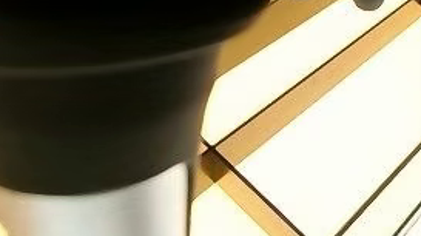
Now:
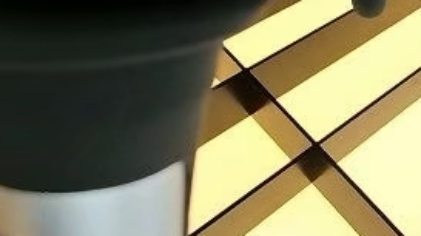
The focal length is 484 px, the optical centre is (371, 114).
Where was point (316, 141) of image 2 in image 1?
[212, 144]
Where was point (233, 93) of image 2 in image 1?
hidden
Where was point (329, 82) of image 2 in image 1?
[231, 85]
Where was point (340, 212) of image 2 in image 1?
[241, 208]
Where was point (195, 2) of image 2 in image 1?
on the gripper
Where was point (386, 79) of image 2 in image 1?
[287, 80]
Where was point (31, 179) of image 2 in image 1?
on the gripper
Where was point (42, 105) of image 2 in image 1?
on the gripper
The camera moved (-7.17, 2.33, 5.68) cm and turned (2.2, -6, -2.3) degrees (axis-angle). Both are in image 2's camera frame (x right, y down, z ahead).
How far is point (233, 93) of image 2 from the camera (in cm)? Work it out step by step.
In image 1: hidden, so can't triangulate
Depth by eye ≈ 66.6 cm
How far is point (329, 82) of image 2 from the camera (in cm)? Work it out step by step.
In image 1: (231, 85)
Lens distortion: small
With the camera's turn undone = (231, 85) rotated by (-2.2, 6, 2.3) degrees = (286, 100)
Parallax in x = 286 − 329 = -43 px
Pixels from centre = 286 − 371 = -85 px
Depth = (focal length × move right − pixels from centre × move ahead) / parallax = (484 × (-7.17) − (-85) × 5.68) / (-43) = (-3470.28 − (-482.8)) / (-43) = -2987.48 / (-43) = 69.5 cm
